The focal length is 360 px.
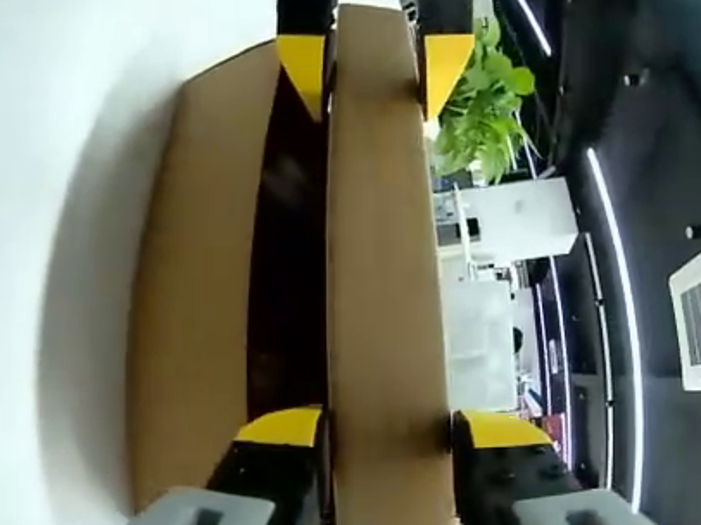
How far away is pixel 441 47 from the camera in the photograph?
13.6 centimetres

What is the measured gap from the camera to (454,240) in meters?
4.020

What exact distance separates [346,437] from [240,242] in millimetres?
95

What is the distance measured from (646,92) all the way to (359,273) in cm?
387.1

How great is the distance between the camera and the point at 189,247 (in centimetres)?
17.1

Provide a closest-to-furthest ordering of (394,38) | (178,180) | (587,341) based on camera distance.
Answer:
(394,38) → (178,180) → (587,341)

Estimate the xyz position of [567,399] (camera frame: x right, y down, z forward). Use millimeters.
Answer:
(3342, 2202, 4674)

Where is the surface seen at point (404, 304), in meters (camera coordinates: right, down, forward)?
(0.018, 0.014, 0.119)

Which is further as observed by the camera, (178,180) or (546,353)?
(546,353)

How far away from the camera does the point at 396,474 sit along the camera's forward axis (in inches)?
3.93

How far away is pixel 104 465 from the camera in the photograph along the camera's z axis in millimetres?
137

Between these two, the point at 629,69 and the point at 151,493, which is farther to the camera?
the point at 629,69

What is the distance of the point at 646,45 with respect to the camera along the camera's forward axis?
6.641 ft

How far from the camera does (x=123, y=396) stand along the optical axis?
162mm

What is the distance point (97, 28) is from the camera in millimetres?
147

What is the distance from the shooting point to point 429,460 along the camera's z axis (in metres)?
0.102

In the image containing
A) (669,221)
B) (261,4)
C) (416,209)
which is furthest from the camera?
(669,221)

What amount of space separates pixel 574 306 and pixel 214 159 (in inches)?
229.88

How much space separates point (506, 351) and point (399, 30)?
45.66 inches

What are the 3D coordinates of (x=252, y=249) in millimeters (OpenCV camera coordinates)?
(-42, -5, 154)

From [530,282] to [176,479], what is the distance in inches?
228.58

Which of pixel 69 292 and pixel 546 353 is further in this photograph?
pixel 546 353

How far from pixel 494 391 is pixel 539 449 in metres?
1.170
